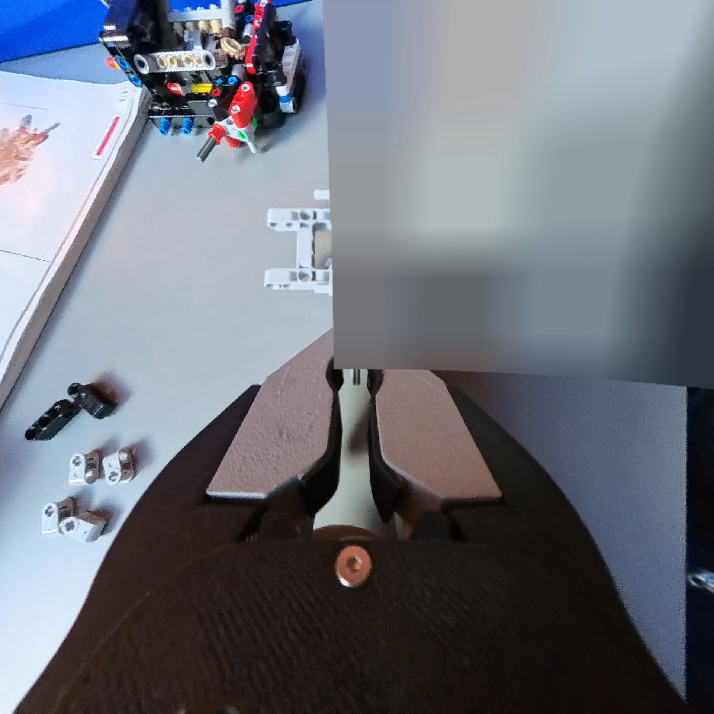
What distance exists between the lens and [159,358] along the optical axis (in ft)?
0.527

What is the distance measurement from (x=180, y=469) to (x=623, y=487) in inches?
6.71

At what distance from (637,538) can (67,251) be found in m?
0.320

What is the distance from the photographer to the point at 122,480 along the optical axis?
142 mm

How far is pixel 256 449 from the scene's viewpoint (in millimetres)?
74

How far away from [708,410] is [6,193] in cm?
42.0

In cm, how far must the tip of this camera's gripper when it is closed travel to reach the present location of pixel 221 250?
9.4

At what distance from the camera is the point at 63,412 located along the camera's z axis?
14.9 cm

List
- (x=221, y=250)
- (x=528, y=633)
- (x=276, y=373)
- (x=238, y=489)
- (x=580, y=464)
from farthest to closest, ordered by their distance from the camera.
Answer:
(x=221, y=250) → (x=580, y=464) → (x=276, y=373) → (x=238, y=489) → (x=528, y=633)

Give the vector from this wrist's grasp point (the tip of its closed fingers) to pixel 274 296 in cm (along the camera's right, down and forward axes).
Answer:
(-4.5, -1.8, 1.2)

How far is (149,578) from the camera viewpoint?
0.052 meters

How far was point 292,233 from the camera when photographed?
6.78 inches

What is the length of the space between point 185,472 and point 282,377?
3.9 centimetres

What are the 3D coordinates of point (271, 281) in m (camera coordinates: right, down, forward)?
(-0.041, -0.036, 0.142)

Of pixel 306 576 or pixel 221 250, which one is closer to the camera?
pixel 306 576

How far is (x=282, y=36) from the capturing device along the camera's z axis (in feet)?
0.580

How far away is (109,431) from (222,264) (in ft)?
0.344

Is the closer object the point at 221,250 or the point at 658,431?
the point at 658,431

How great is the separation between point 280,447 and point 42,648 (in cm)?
17.0

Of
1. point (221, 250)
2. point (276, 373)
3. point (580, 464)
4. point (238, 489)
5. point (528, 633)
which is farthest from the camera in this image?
point (221, 250)

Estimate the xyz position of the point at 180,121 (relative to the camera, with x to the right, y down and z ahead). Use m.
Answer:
(-0.115, -0.153, 0.195)

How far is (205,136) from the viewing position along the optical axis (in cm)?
19.5

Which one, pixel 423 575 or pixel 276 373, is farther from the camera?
pixel 276 373

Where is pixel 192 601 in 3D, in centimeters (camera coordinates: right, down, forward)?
(-2.5, 3.7, 4.6)

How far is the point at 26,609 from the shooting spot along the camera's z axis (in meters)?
0.136

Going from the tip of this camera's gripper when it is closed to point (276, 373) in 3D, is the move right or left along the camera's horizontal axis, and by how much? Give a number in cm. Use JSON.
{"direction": "left", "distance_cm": 2.7}

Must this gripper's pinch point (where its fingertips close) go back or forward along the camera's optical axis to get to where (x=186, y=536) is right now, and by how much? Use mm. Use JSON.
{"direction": "back", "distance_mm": 95}
